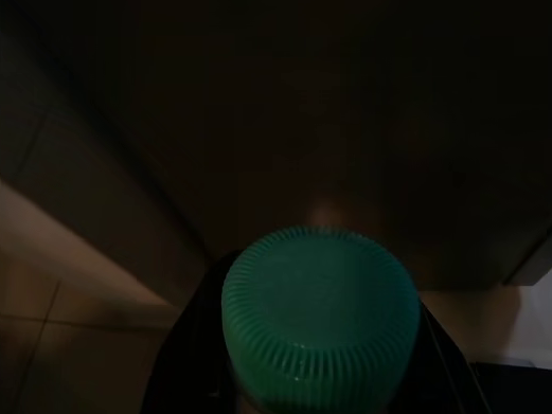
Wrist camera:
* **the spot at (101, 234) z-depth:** 554 mm
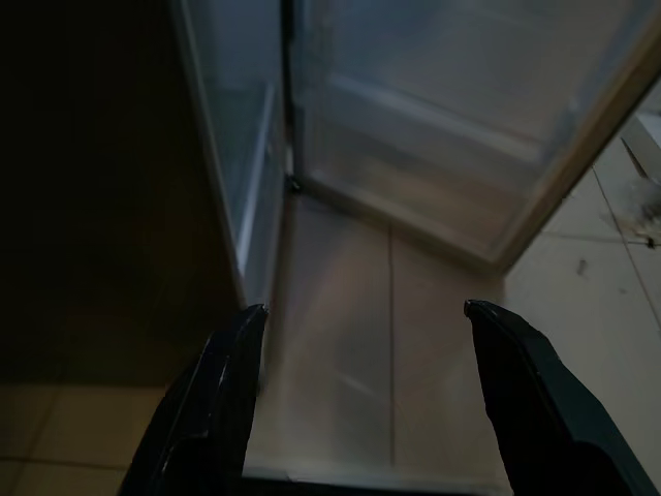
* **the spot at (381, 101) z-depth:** 771 mm
